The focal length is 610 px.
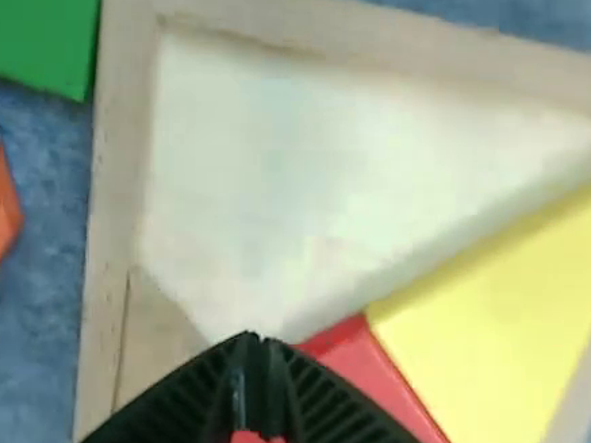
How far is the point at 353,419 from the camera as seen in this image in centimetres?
9.5

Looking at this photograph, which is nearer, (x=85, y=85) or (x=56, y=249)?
(x=85, y=85)

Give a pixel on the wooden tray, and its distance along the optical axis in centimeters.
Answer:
(108, 183), 12.2 centimeters

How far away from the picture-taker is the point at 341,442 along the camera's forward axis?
3.58 inches

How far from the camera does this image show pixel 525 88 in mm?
117

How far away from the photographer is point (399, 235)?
0.431ft

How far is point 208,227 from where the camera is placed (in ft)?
0.43

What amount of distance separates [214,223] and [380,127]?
0.04m

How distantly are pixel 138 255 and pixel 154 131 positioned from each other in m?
0.03

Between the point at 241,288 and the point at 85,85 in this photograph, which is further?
the point at 241,288

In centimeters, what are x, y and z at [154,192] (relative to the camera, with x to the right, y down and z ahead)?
(-2.9, -0.6, 12.8)

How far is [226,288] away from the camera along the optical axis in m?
0.14

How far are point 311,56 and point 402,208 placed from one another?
0.04 metres

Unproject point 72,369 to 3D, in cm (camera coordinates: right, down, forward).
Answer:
(-5.5, 3.6, 14.9)

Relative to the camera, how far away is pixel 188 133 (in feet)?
0.41

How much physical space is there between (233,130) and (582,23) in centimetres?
6.9

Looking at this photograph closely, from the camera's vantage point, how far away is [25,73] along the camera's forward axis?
11.3 cm
